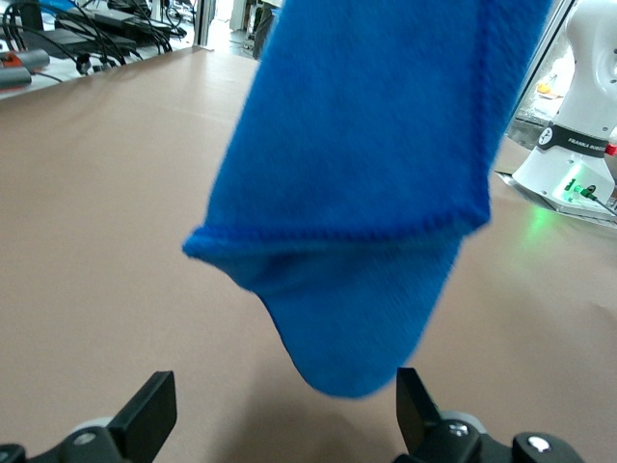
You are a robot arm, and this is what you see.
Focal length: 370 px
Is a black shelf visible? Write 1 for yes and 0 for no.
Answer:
0
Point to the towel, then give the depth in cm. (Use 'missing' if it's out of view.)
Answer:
(367, 192), 13.3 cm
